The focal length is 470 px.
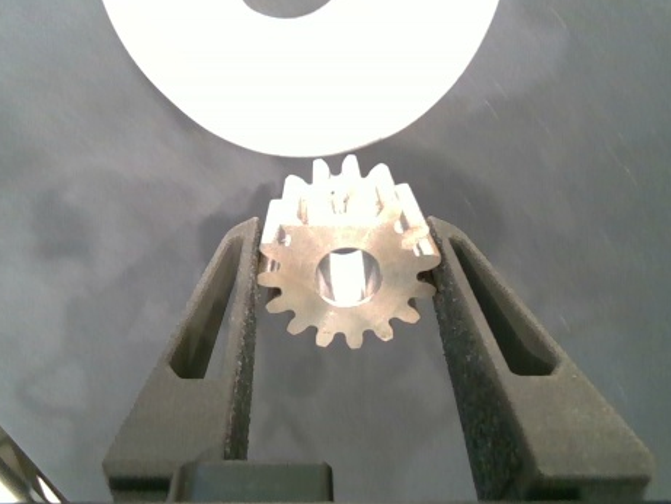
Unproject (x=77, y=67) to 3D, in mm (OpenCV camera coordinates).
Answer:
(-102, -73, 179)

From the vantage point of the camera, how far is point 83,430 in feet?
0.76

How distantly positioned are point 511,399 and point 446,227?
4.7cm

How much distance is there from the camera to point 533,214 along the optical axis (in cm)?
19.7

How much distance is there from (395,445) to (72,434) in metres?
0.17

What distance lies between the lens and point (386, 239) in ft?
0.34

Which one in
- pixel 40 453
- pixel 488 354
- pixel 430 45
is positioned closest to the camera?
pixel 488 354

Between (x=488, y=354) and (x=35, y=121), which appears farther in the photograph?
(x=35, y=121)

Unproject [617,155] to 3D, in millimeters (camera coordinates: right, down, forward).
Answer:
(108, -37, 190)

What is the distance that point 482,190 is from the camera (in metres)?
0.19

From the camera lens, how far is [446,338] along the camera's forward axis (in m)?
0.10

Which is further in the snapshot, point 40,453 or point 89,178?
point 40,453

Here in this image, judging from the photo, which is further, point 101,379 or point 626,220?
point 101,379

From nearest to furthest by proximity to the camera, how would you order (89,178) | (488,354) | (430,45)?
(488,354) < (430,45) < (89,178)

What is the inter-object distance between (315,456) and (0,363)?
0.16 meters

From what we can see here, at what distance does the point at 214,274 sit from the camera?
9.5 centimetres

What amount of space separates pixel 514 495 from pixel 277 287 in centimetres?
6.3

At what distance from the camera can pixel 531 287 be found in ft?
0.68

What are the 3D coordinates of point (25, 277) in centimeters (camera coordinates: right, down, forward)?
(-14.4, 1.2, 20.7)

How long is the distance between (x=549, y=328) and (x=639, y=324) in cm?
3.7

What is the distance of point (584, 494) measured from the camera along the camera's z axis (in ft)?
0.21

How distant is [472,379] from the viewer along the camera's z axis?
8.9cm

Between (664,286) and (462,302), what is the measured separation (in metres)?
0.16
